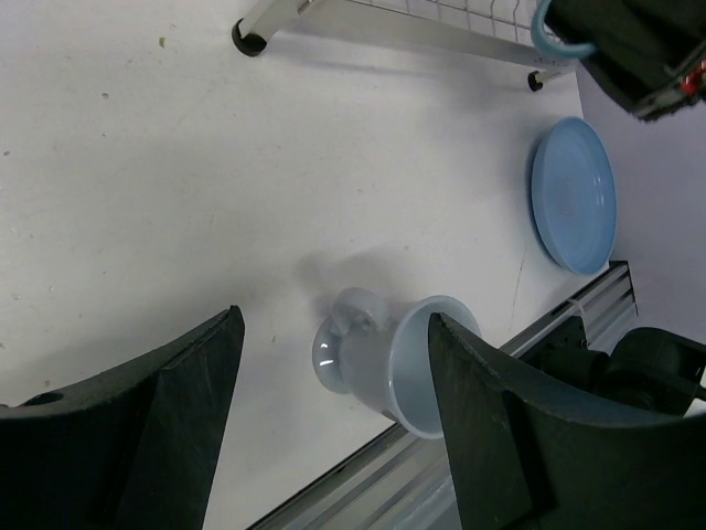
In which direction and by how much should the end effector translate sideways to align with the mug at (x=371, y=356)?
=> right: 1.7cm
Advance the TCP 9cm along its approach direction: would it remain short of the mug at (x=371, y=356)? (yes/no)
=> no
